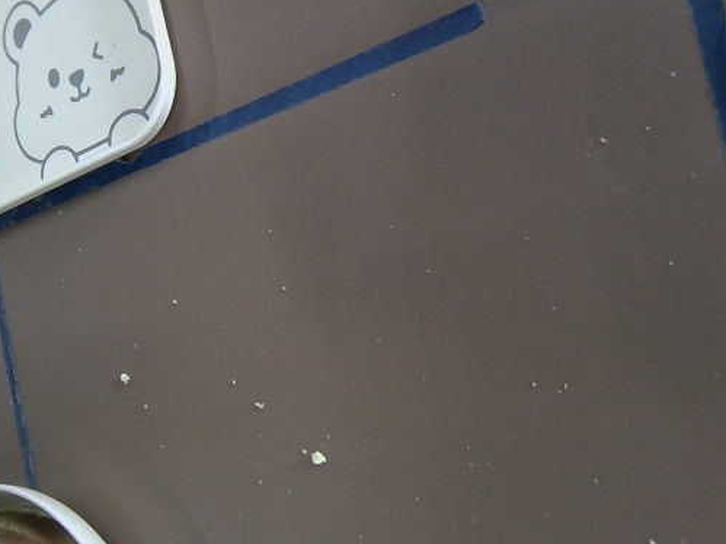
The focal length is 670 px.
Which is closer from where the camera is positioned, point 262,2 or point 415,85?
point 415,85

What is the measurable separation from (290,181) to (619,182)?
140 millimetres

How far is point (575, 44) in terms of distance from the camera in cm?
24.4

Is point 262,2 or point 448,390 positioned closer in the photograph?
point 448,390

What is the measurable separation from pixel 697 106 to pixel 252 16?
0.633 ft

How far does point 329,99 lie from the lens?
0.29m

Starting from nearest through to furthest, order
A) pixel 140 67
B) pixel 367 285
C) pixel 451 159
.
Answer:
1. pixel 451 159
2. pixel 367 285
3. pixel 140 67

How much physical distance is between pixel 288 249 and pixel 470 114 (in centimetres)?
10.2

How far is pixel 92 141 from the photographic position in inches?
14.13

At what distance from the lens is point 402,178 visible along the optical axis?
0.28m

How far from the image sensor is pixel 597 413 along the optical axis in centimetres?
24.9

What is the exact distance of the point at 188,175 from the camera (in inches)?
13.10

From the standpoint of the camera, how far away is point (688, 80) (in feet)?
0.75

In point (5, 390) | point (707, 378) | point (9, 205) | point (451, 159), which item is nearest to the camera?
point (707, 378)

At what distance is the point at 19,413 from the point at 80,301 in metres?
0.09

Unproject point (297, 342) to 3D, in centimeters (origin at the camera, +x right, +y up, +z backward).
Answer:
(-3.0, -3.2, -30.9)

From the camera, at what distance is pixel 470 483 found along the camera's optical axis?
10.77 inches

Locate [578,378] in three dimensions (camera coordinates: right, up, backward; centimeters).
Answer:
(8.0, -4.0, -25.1)

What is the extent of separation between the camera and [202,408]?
1.111 feet

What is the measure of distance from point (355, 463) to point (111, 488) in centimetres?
16.0

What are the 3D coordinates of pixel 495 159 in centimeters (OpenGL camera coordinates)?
(5.1, 4.4, -26.1)

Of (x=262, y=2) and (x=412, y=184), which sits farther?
(x=262, y=2)

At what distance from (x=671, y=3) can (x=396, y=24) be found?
4.05 inches
